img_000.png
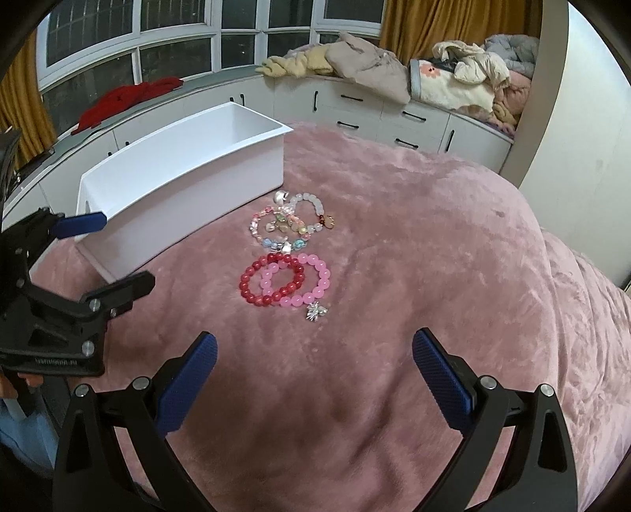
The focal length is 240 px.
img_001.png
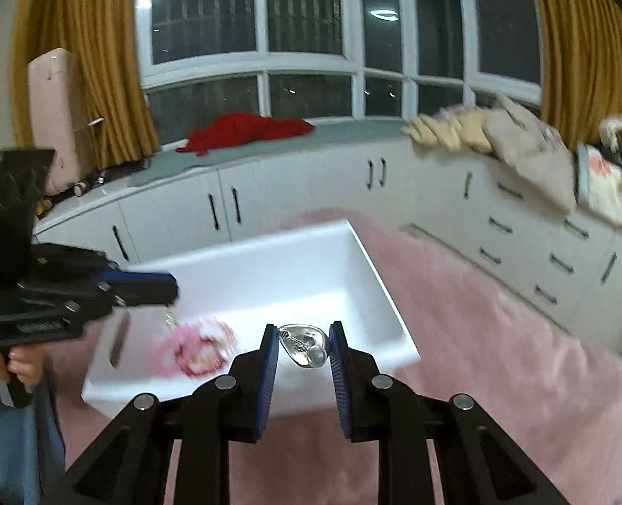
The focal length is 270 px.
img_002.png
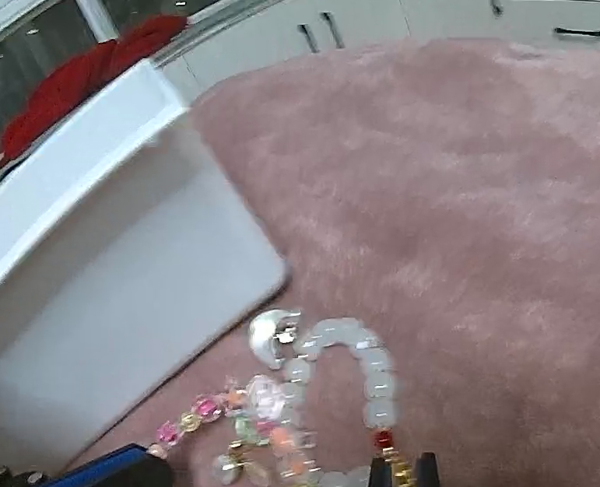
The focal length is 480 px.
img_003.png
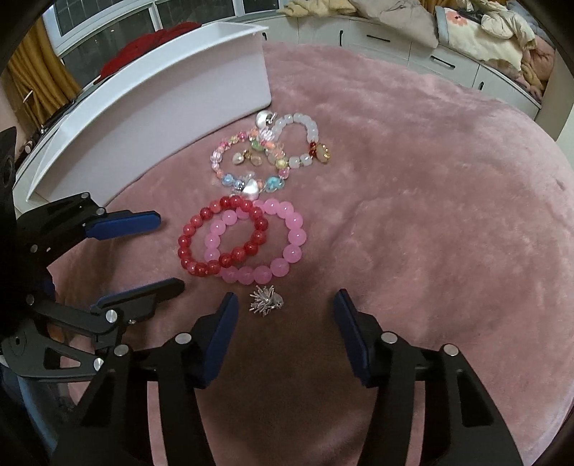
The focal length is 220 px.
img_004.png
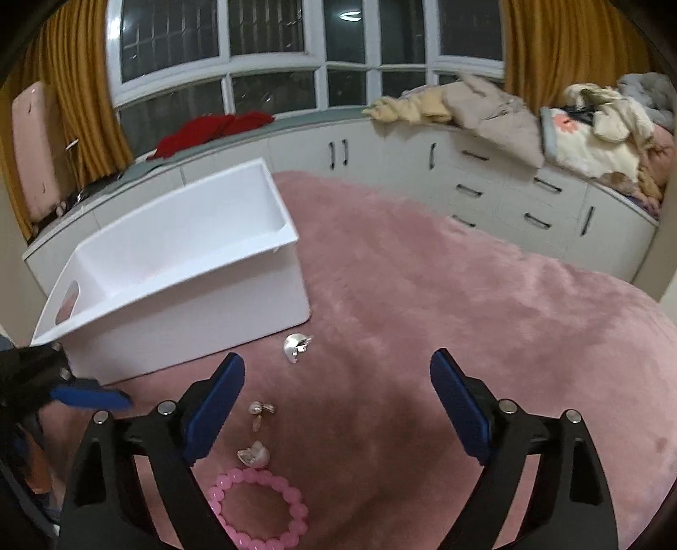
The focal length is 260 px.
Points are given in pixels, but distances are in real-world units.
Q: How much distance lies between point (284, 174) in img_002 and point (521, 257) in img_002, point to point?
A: Roughly 0.154 m
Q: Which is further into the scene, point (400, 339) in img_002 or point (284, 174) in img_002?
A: Point (284, 174) in img_002
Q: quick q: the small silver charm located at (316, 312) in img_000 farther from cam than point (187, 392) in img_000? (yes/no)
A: Yes
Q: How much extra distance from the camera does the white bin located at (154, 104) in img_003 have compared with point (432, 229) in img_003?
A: Roughly 0.023 m
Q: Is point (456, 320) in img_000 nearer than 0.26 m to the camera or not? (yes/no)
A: Yes
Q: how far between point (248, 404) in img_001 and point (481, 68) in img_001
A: Roughly 2.026 m
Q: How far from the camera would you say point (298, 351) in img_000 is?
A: Roughly 0.213 m
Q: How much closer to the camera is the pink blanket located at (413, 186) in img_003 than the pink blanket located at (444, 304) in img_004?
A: 0.064 m
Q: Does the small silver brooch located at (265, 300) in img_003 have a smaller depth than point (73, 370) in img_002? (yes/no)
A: Yes
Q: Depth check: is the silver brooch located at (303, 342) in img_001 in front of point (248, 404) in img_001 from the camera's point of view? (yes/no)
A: No
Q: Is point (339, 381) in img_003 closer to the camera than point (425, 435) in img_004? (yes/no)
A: Yes
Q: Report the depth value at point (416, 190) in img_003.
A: Roughly 0.141 m
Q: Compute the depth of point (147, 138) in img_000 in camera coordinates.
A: Roughly 0.275 m
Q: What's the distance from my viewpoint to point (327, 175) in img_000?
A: Roughly 0.363 m
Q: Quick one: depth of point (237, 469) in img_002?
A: Roughly 0.164 m
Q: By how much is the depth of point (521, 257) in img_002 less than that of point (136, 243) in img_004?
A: 0.102 m
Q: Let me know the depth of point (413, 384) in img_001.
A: Roughly 0.239 m
